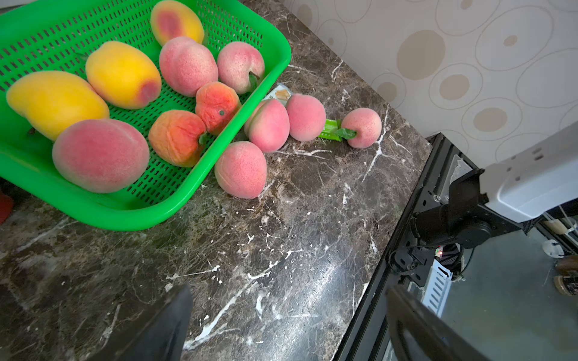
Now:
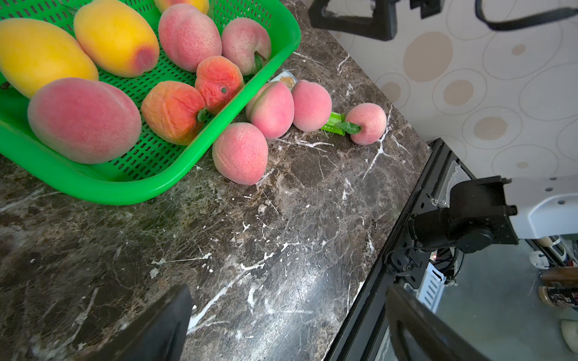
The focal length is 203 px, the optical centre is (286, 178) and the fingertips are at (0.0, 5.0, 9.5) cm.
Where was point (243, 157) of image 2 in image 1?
[243, 174]
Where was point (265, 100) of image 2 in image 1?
[260, 118]
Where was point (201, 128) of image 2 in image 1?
[203, 149]
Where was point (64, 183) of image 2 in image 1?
[84, 214]
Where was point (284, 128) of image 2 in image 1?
[280, 141]
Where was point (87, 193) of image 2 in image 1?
[104, 222]
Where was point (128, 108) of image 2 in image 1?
[136, 140]
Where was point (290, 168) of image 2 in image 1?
[290, 177]
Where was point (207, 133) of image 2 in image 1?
[209, 155]
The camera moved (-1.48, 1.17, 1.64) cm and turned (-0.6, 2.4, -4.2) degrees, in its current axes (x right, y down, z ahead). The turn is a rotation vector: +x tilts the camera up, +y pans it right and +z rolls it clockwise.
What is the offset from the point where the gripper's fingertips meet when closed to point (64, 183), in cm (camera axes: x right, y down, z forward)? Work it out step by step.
In image 1: (84, 214)
Lens distortion: small, but non-square pixels can throw off triangulation
Depth ≈ 14.8 cm
Right of the camera = (x - centre x) · depth / focal length = (64 - 286) · 14.8 / 203 = -16.2 cm
Down from the camera = (y - centre y) · depth / focal length = (183 - 178) · 14.8 / 203 = 0.4 cm
From the fingertips = (right, down, depth) - fingertips = (-16.2, 0.4, 14.8) - (0.0, 5.0, 9.5) = (-16.2, -4.6, 5.3) cm
Between the fingers? no
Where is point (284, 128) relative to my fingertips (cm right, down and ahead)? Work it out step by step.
In image 1: (280, 141)
Lens distortion: small, but non-square pixels can throw off triangulation
Depth ≈ 30.8 cm
Right of the camera ≈ -0.4 cm
Down from the camera ≈ -7.2 cm
From the fingertips = (right, down, depth) - fingertips = (-0.4, -7.2, 30.8) - (0.0, 5.0, 9.5) = (-0.4, -12.2, 21.3) cm
Between the fingers? no
